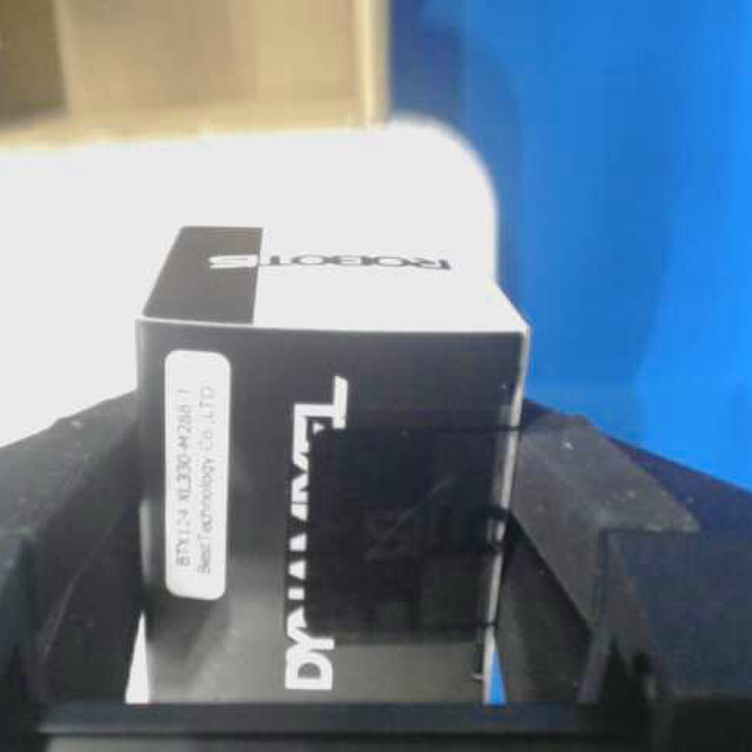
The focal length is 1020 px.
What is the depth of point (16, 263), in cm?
33.5
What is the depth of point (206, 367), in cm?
12.0
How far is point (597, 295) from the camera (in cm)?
33.4
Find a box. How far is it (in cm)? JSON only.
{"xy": [332, 384], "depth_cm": 11.9}
